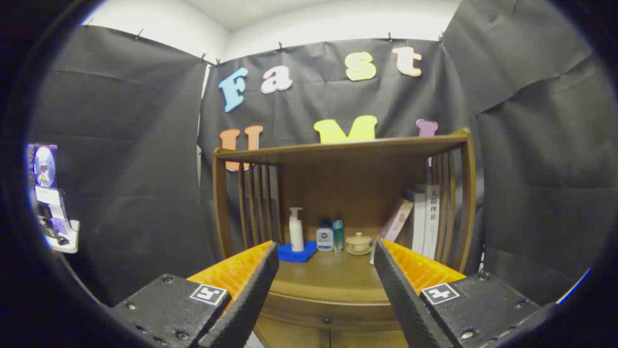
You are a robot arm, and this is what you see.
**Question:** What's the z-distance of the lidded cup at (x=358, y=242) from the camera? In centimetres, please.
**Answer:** Somewhere near 61.1 centimetres.

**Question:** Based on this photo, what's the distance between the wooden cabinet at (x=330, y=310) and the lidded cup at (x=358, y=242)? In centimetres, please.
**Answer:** Approximately 30.3 centimetres.

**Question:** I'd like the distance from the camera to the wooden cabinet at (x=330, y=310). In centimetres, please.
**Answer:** Looks like 35.0 centimetres.

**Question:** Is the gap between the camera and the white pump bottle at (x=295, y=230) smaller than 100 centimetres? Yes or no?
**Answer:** Yes

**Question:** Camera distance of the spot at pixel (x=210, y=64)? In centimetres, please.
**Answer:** Around 134.9 centimetres.

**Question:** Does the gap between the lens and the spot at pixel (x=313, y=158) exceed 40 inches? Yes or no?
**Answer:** No

